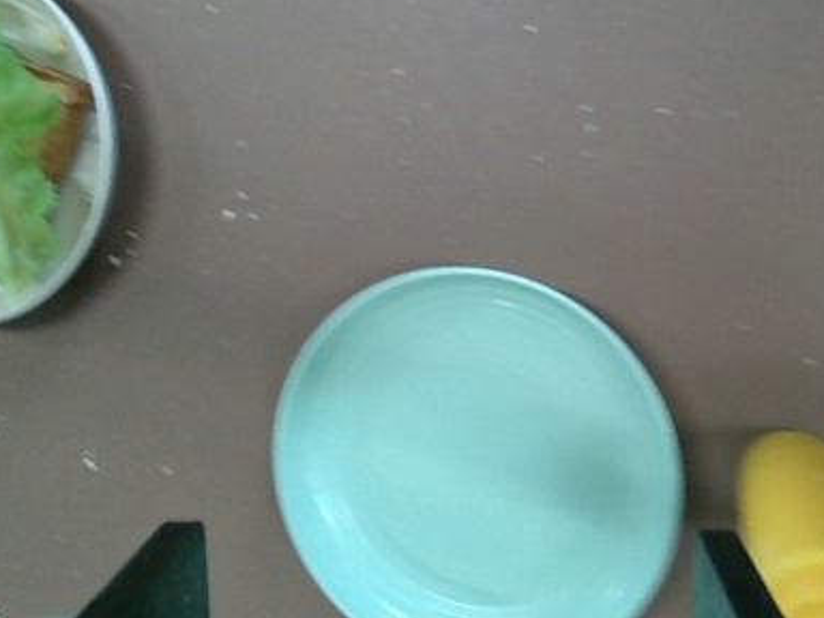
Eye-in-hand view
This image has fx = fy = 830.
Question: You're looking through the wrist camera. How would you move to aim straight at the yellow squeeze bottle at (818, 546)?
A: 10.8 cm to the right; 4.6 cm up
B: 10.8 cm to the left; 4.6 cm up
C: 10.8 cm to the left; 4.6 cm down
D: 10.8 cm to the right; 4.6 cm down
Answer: D

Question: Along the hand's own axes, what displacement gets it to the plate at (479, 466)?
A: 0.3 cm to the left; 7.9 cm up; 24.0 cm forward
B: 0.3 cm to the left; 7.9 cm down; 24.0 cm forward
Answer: B

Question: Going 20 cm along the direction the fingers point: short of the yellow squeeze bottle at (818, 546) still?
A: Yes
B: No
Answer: B

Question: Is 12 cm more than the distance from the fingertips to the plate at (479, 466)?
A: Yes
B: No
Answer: B

